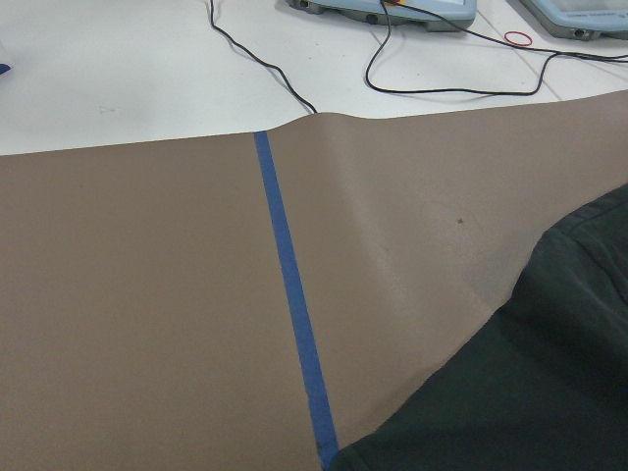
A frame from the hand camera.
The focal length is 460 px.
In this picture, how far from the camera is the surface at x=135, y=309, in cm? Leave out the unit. 25.7
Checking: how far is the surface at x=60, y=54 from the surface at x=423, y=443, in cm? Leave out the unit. 65.2
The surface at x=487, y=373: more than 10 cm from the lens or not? Yep
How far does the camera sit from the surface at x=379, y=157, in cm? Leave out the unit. 34.6
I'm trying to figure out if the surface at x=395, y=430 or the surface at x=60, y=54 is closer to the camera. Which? surface at x=395, y=430
